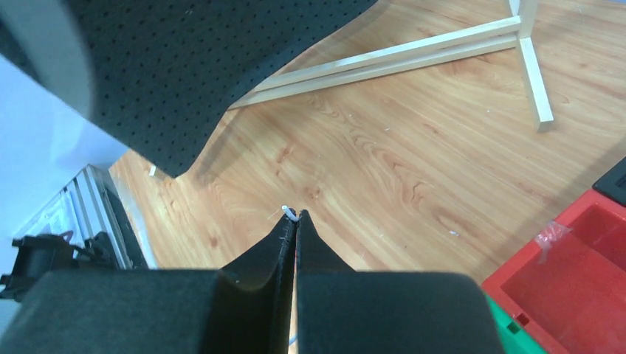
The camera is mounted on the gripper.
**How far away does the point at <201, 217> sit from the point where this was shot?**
About 512mm.

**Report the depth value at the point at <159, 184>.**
About 589mm.

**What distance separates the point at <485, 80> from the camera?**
About 416mm.

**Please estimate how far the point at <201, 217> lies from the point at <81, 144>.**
About 387mm.

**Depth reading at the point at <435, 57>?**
About 441mm.

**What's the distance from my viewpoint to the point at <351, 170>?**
About 439mm.

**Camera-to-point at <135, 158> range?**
About 653mm.

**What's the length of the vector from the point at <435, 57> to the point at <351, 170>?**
About 197mm.

